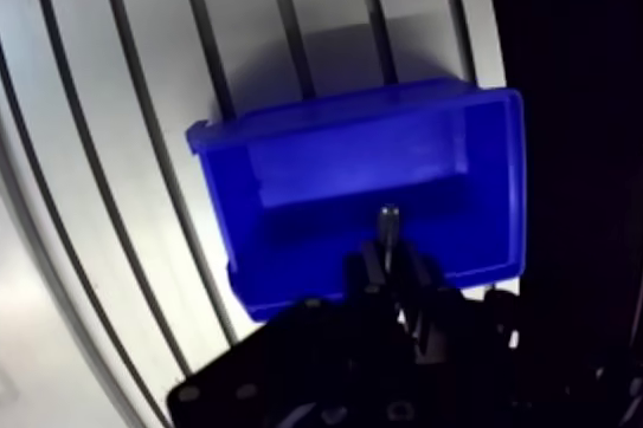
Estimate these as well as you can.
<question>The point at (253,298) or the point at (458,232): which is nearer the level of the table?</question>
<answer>the point at (458,232)</answer>
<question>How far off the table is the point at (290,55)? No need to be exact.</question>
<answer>0 cm</answer>
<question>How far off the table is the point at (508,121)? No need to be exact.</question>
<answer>7 cm</answer>
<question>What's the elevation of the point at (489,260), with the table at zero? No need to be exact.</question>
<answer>6 cm</answer>
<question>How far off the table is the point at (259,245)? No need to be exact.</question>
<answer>2 cm</answer>
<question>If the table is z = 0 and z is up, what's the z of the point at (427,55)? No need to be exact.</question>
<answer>0 cm</answer>
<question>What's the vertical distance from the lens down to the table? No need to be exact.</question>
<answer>27 cm</answer>
